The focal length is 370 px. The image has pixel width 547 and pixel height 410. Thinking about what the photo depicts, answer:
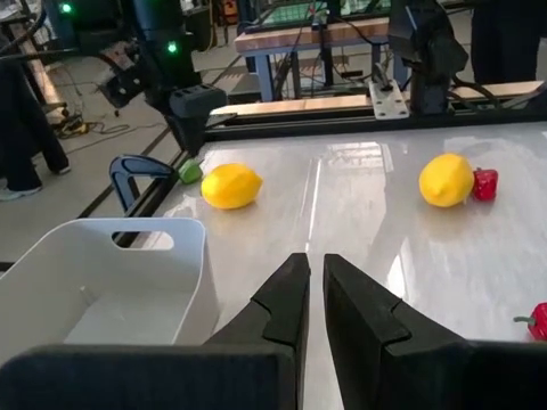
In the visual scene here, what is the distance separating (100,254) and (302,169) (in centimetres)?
27.2

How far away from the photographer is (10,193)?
8.347 ft

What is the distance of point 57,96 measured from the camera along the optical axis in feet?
12.118

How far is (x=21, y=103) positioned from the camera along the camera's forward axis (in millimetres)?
2594

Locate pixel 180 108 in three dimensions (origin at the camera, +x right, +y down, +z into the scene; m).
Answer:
(-0.093, -0.097, 0.374)

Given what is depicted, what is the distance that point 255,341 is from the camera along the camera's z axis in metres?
0.058

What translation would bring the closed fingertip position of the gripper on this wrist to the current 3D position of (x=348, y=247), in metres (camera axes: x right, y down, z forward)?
(0.058, 0.021, 0.244)

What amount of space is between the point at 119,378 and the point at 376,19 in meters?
1.638

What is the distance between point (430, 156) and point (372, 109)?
161 millimetres

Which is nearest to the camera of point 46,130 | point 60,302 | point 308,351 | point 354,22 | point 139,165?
point 308,351

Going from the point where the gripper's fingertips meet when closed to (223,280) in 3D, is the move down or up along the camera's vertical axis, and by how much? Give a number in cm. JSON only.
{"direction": "down", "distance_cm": 5.0}

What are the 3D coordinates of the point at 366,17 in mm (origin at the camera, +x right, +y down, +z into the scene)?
(372, -749, 1462)

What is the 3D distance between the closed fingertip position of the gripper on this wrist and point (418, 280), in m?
0.228

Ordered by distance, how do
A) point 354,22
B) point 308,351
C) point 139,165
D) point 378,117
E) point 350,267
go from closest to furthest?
point 350,267 < point 308,351 < point 139,165 < point 378,117 < point 354,22

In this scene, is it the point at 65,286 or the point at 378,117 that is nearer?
the point at 65,286

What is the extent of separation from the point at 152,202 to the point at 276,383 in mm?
456

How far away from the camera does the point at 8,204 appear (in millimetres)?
2442

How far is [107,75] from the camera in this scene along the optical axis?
0.375m

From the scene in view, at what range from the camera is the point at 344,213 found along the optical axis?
40.0cm

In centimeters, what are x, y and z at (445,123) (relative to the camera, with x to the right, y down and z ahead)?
(25.2, -12.0, 53.3)

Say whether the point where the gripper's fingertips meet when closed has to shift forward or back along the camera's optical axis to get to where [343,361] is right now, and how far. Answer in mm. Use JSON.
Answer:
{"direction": "back", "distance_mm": 29}

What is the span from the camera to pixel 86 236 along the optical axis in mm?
313

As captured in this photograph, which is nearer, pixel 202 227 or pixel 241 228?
pixel 202 227

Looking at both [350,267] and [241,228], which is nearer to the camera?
[350,267]

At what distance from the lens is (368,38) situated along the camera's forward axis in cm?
143.3

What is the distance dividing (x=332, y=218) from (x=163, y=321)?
19.6 centimetres

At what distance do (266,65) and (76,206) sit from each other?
1491 millimetres
